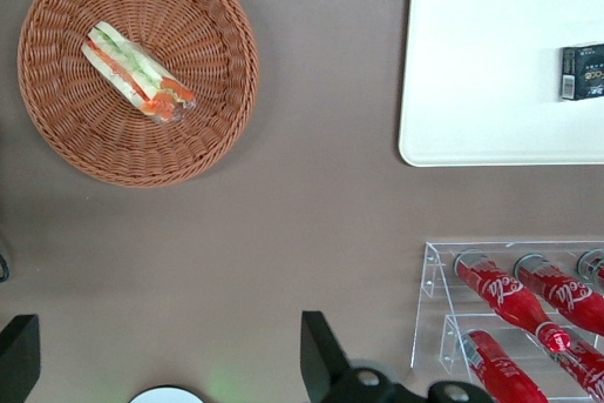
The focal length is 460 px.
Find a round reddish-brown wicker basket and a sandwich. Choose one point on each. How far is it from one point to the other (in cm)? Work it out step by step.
Round reddish-brown wicker basket: pixel (92, 150), depth ≈ 59.5 cm
Sandwich: pixel (137, 73), depth ≈ 49.9 cm
Offset across the image ≈ 11.9 cm
Depth offset = 59.5 − 49.9 = 9.6 cm
Total distance = √(offset across the image² + depth offset²) = √(11.9² + 9.6²) = 15.3 cm
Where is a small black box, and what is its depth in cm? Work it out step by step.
Location: (584, 71)
Opposite edges: (582, 46), (582, 99)
Apparent size = 99 − 46 = 53 px
Physical size ≈ 7.1 cm
Depth = focal length × physical size / apparent size = 460 × 7.1 / 53 = 61.6 cm
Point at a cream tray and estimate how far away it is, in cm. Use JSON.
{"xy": [490, 85], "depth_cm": 63.2}
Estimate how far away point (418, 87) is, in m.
0.63
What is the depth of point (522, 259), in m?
0.69
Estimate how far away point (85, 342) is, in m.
0.70
